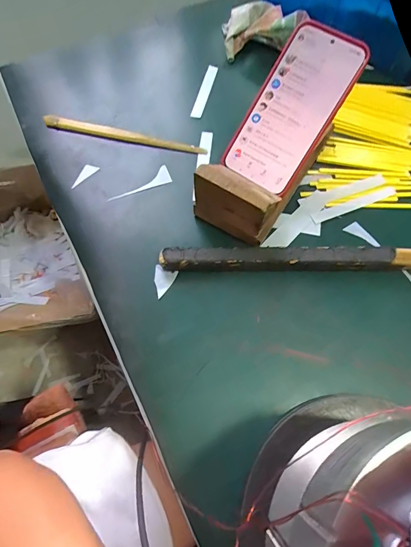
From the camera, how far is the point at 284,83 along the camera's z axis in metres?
0.349

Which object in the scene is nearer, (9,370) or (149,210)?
(149,210)

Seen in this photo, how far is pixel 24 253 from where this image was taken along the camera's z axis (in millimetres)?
875

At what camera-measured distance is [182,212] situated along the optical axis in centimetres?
37.6

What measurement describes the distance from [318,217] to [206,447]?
262 mm

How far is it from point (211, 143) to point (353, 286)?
0.248 m

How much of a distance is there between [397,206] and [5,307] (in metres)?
0.797

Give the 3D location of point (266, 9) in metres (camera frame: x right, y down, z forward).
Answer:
(0.093, -0.404, 0.505)

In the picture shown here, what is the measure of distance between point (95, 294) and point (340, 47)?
34.9cm

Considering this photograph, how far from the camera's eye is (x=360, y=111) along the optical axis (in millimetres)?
440

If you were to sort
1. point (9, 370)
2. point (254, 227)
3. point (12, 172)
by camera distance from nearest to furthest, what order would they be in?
1. point (254, 227)
2. point (12, 172)
3. point (9, 370)

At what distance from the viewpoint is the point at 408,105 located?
17.83 inches

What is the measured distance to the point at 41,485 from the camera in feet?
0.749

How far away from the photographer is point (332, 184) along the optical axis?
0.396 meters

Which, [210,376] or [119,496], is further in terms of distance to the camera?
[119,496]

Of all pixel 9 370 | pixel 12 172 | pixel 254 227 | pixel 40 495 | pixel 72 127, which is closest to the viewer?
pixel 40 495

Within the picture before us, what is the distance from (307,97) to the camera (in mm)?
343

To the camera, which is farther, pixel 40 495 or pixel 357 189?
pixel 357 189

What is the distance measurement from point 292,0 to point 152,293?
0.511m

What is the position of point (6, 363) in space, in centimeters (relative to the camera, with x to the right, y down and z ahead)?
(-60.2, 27.2, 100.1)

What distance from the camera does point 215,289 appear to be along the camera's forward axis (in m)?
0.335

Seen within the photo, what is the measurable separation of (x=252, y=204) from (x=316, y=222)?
10.8cm

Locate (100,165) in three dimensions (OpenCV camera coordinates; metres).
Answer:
(-0.127, -0.130, 0.399)
